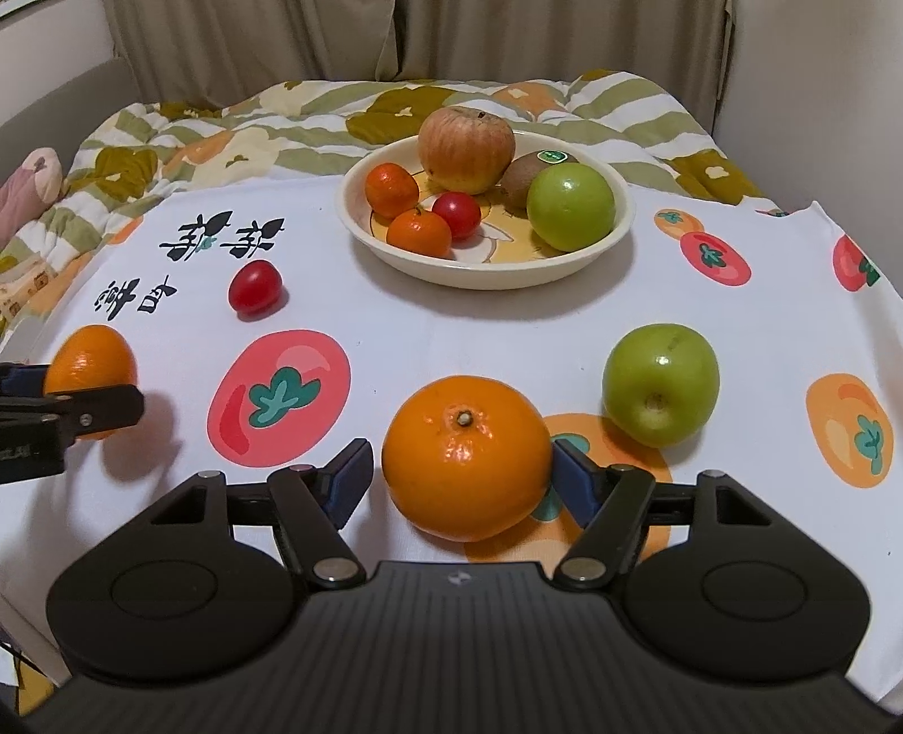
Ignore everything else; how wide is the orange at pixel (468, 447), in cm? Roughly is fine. 5
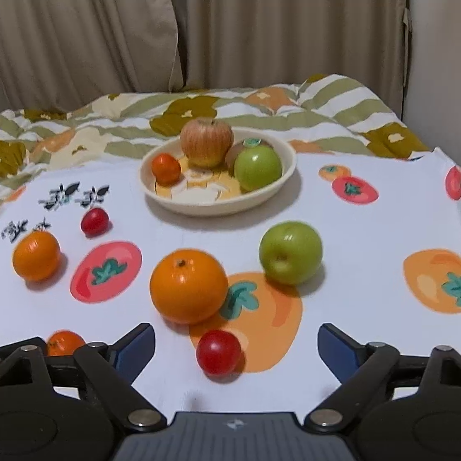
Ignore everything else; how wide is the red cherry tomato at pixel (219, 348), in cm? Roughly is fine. 3
